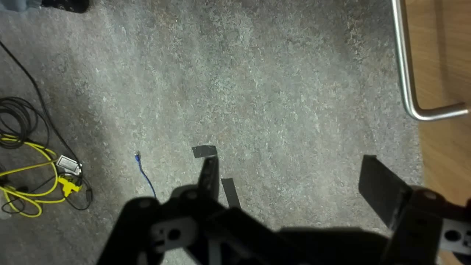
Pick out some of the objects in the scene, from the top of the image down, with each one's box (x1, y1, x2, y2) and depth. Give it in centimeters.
metal door handle: [392, 0, 469, 121], 16.5 cm
wooden door: [406, 0, 471, 264], 17.3 cm
black cable: [0, 41, 93, 210], 128.9 cm
black cable: [0, 97, 50, 149], 118.0 cm
black tape strip: [192, 145, 217, 158], 108.4 cm
silver metal adapter: [56, 155, 82, 176], 123.8 cm
yellow connector: [58, 174, 82, 197], 127.3 cm
black tape strip: [221, 178, 241, 209], 111.3 cm

